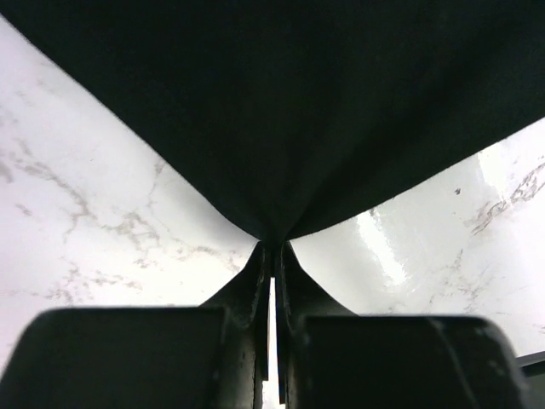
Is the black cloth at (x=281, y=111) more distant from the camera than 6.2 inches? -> no
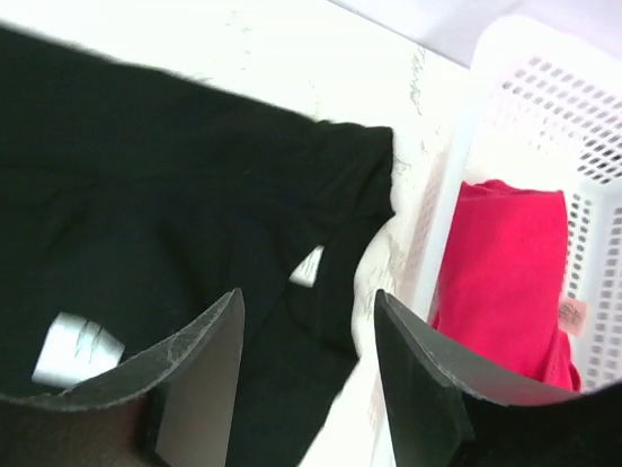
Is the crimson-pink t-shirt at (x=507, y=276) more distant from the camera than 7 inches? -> yes
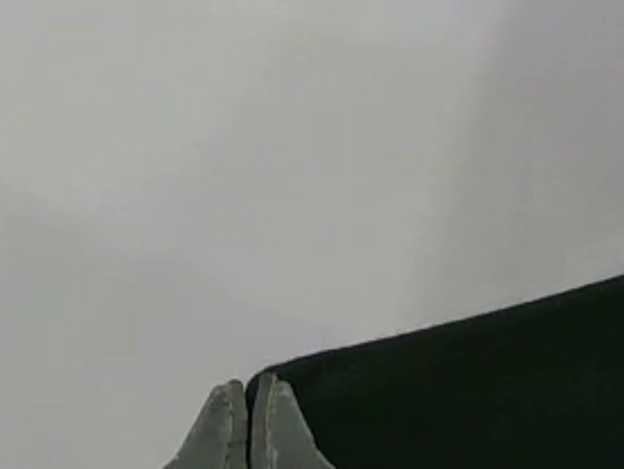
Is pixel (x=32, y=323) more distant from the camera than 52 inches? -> no
